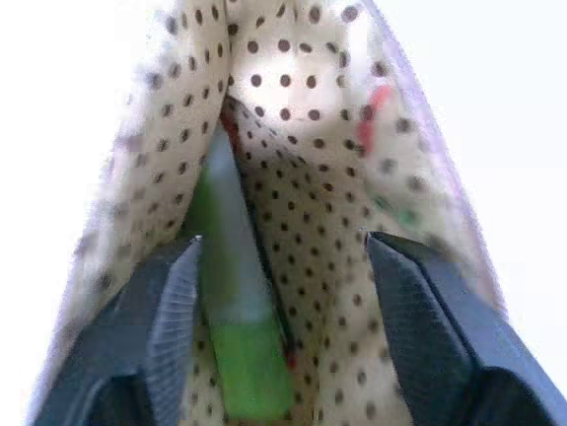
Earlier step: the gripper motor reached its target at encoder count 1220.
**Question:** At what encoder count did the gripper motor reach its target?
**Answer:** The gripper motor reached its target at encoder count 1220.

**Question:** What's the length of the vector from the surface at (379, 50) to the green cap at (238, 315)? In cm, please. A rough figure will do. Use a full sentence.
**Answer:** The straight-line distance between the surface at (379, 50) and the green cap at (238, 315) is 10 cm.

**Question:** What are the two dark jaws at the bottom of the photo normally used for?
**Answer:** They are normally used for gripping and holding things.

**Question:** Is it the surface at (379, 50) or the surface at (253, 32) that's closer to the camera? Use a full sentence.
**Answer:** Measured from the camera, the closer of the surface at (379, 50) and the surface at (253, 32) is the surface at (379, 50).

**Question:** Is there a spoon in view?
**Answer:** No, there isn't.

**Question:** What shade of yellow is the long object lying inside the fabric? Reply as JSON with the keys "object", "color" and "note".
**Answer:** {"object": "long object inside the fabric", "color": "green", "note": "It is green, not yellow."}

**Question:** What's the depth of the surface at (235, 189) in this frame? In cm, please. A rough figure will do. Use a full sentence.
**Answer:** The depth at the surface at (235, 189) is 14 cm.

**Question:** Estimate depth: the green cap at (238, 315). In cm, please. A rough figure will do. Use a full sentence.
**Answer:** Relative to the camera, the green cap at (238, 315) sits at a depth of 14 cm.

